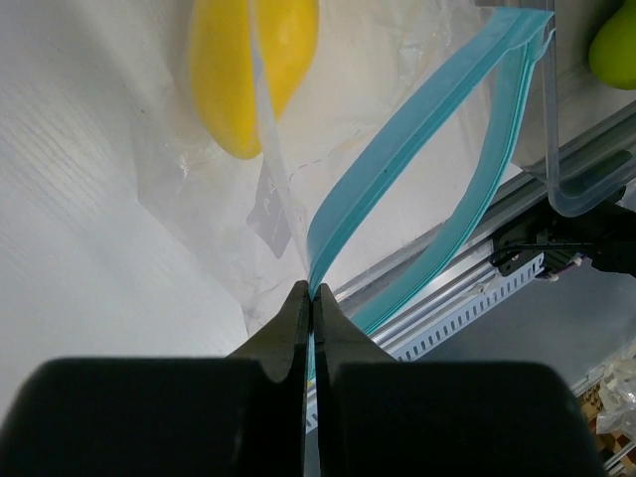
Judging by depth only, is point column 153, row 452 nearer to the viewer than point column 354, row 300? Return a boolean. True
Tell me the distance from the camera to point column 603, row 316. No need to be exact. Roughly 65 centimetres from the viewpoint.
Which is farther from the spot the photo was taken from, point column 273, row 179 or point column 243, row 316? The farther one is point column 243, row 316.
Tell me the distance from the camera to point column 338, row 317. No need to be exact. Roughly 10 centimetres.
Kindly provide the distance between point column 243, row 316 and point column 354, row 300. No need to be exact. Roughly 11 centimetres.
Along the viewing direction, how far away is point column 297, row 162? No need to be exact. It's about 29 centimetres away.
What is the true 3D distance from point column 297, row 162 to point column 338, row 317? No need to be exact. About 21 centimetres apart.
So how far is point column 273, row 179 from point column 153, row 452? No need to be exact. About 27 centimetres, straight-line.
